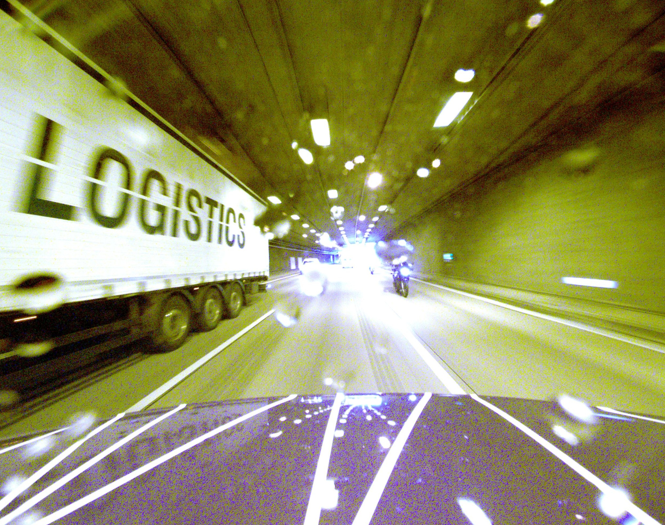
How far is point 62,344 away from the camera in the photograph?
4627 mm

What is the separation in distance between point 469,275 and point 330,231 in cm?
1967

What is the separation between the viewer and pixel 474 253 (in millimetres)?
12499

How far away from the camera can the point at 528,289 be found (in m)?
8.93

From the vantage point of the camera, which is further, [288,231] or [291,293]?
[288,231]

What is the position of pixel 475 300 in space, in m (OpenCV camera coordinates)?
(5.53, 1.44, 9.85)

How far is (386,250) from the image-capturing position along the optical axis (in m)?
45.3

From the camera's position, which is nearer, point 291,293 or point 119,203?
point 119,203

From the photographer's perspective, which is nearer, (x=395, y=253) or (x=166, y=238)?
(x=166, y=238)

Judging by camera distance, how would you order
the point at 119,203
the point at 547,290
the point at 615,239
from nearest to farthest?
the point at 119,203, the point at 615,239, the point at 547,290

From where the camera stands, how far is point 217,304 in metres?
6.27

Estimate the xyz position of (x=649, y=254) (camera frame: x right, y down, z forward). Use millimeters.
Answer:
(6594, -165, 5219)

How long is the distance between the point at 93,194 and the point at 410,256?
25428mm

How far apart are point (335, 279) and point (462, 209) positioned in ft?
35.5

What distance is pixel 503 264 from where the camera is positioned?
10.3 metres

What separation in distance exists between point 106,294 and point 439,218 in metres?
17.4

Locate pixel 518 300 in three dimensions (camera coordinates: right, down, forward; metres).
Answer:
(6.26, 1.29, 8.54)

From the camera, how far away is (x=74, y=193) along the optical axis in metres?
3.03

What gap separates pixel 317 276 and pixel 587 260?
68.1ft

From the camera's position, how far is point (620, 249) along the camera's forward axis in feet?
19.0

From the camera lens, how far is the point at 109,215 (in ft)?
11.4

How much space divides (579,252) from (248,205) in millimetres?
9512

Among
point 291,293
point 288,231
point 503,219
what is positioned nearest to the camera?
point 503,219
